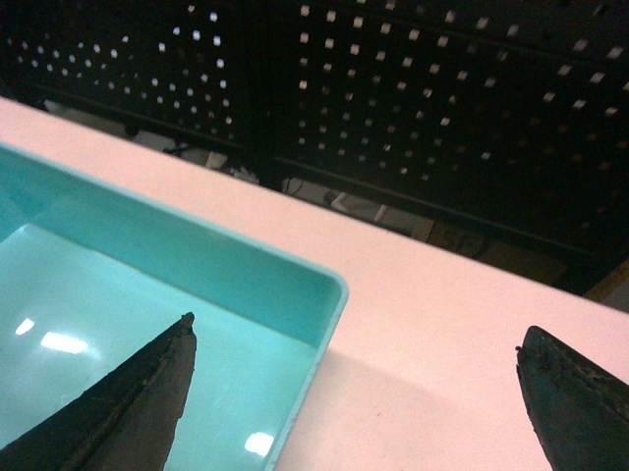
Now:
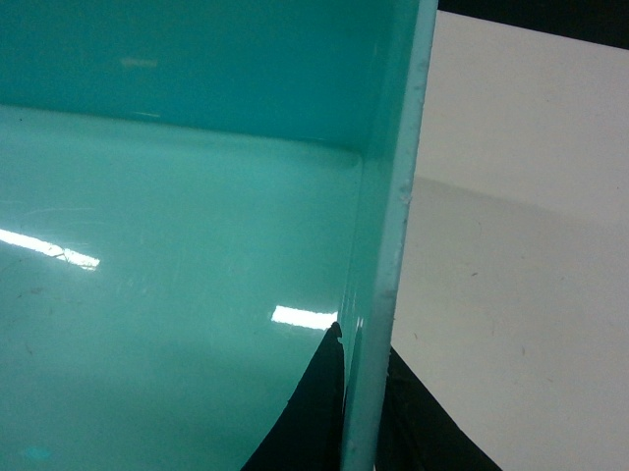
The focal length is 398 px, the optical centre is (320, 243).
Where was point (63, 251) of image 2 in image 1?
hidden
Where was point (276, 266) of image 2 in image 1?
[269, 400]
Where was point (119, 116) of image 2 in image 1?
[192, 291]
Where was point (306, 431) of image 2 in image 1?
on the gripper
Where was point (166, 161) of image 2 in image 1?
[215, 324]
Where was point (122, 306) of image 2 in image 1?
hidden
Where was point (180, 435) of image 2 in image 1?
out of view
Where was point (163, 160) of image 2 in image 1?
[213, 323]
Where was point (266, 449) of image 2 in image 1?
on the gripper
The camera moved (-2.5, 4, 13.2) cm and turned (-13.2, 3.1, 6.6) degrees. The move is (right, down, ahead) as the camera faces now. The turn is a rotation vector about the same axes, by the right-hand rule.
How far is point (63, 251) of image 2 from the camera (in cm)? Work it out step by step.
Match in image 1: hidden, so can't triangulate
Estimated depth ~ 17.5 cm
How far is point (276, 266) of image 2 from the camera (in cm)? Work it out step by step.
Match in image 1: (269, 400)
Lens distortion: small
With the camera's turn undone = (269, 400) rotated by (13.2, -3.1, -6.6) degrees = (263, 308)
Disparity in y = 308 - 266 = 42 px
Pixels from centre = 308 - 243 = 65 px
Depth = (focal length * move down - pixels from centre * move ahead) / disparity = (398 * 4 - 65 * 13.2) / 42 = (1592 - 858) / 42 = 734 / 42 = 17.5 cm
